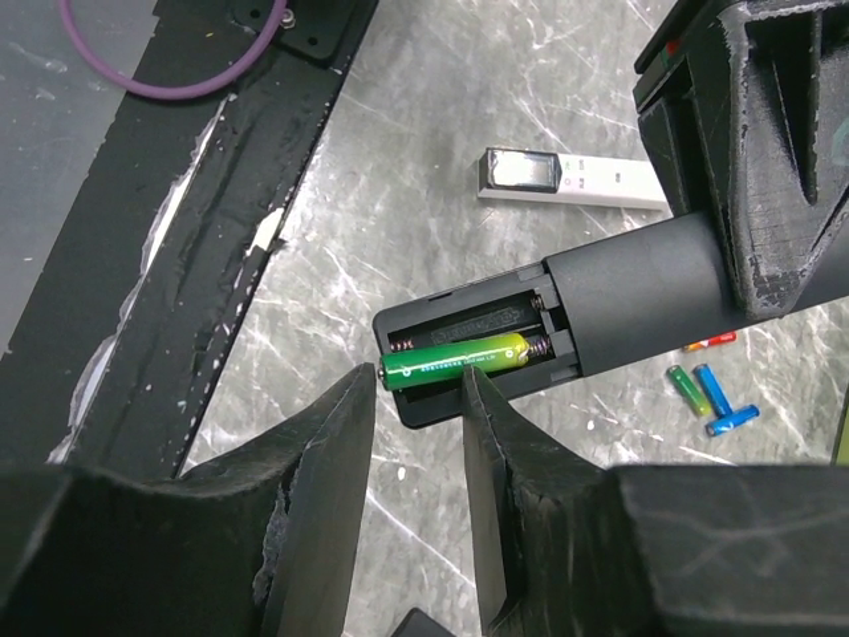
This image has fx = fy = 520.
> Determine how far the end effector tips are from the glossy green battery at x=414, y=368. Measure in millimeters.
4 mm
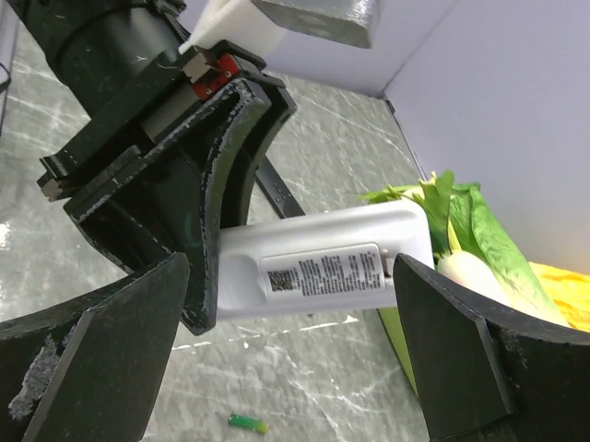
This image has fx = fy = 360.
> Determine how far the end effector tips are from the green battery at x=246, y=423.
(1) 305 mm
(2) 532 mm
1
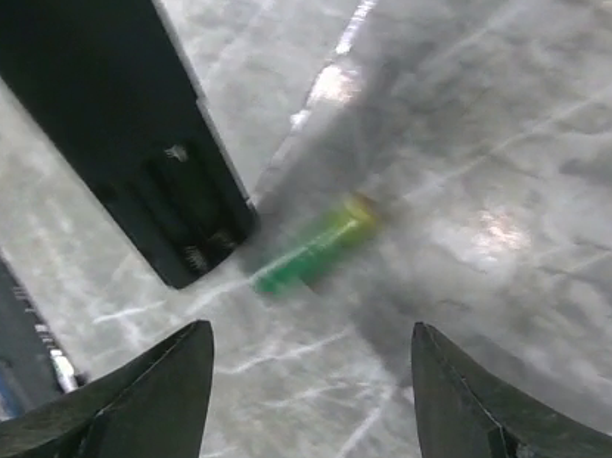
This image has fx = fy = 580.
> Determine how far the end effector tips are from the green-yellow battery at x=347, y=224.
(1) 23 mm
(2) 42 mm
2
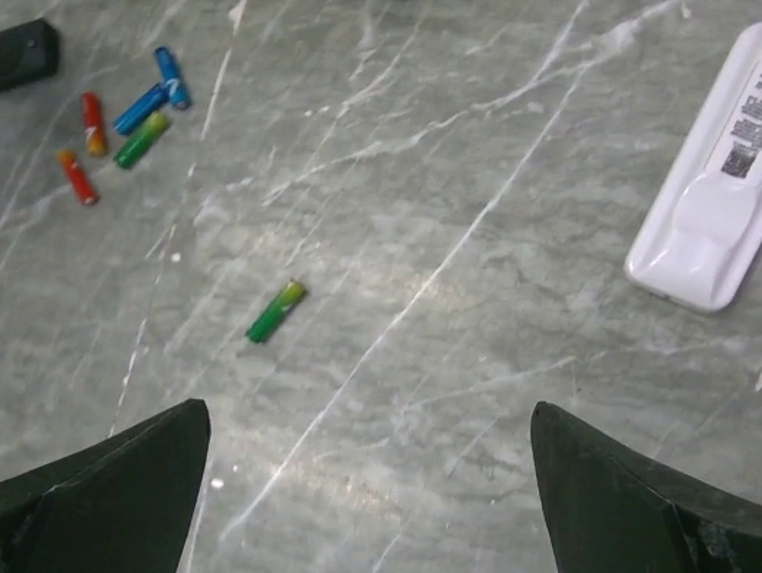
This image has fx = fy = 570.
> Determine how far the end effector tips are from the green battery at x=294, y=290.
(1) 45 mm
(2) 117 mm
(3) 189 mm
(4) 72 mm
3
